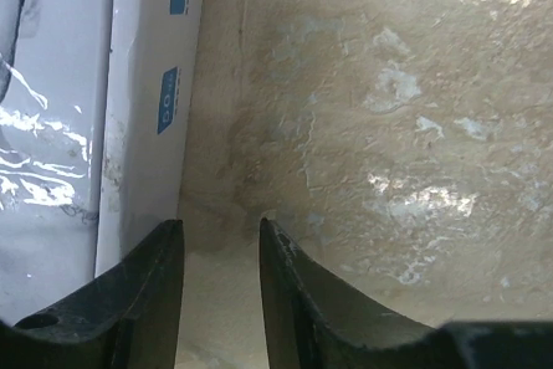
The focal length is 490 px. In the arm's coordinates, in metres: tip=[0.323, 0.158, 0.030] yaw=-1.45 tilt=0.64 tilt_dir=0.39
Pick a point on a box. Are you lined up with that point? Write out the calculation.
Box: pixel (8, 11)
Going straight down, the gripper lands at: (230, 209)
Gap right in the image ≈ -0.034 m
Gap up in the image ≈ 0.062 m
Image right, in the arm's axes = (cos(yaw), sin(yaw)) = (cos(-1.45), sin(-1.45)) = (0.121, -0.993)
Image up, in the arm's axes = (-sin(yaw), cos(yaw)) = (0.993, 0.121)
Move = gap right * image right + gap up * image up = -0.034 * (0.121, -0.993) + 0.062 * (0.993, 0.121) = (0.057, 0.041) m
Target = tip + move = (0.323, 0.158) + (0.057, 0.041) = (0.380, 0.199) m
Length of the move = sqrt(0.057^2 + 0.041^2) = 0.070 m
Lined up (within 0.02 m)? 0.070 >= 0.02, so no
